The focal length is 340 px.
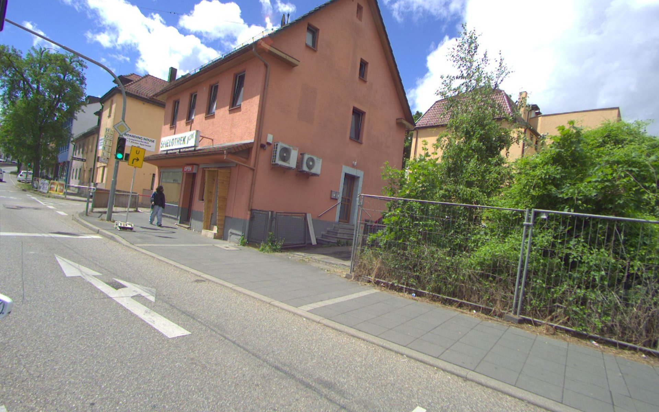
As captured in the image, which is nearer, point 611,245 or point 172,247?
point 611,245

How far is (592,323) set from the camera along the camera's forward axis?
539 centimetres

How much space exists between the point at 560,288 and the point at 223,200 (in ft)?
34.0

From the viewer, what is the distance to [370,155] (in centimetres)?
1576

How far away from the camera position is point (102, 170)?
2778cm

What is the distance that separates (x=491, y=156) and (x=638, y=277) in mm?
4357

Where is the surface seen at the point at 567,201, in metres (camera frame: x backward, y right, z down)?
(-6.44, 4.50, -0.25)

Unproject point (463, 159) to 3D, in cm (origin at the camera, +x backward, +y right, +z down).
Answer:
(-891, 348, -142)

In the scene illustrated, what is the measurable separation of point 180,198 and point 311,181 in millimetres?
6576

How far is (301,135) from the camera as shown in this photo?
12.9m

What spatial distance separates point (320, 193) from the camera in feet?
45.2

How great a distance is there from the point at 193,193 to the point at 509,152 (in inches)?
515

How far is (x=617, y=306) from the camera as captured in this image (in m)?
5.33

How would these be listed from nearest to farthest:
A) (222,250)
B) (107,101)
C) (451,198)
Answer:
(451,198) < (222,250) < (107,101)

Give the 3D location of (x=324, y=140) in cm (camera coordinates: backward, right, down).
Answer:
(-1378, -25, -293)

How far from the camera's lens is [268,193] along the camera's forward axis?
12075 mm

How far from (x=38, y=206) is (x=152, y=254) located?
12.8 m

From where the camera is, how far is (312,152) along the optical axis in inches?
524

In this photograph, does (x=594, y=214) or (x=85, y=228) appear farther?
(x=85, y=228)

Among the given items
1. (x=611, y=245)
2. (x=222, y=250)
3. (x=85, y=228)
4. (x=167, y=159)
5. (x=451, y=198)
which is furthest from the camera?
(x=167, y=159)

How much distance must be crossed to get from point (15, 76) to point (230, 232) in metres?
36.7

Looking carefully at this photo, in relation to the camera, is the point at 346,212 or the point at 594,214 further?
the point at 346,212

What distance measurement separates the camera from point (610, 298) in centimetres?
529
